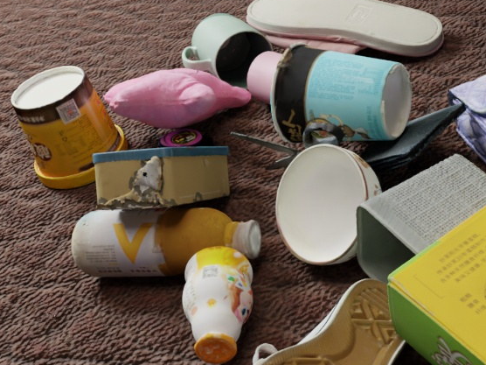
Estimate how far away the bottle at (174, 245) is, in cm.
79.6
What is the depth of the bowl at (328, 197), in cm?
76.9
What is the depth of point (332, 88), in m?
0.777
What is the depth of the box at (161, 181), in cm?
83.1
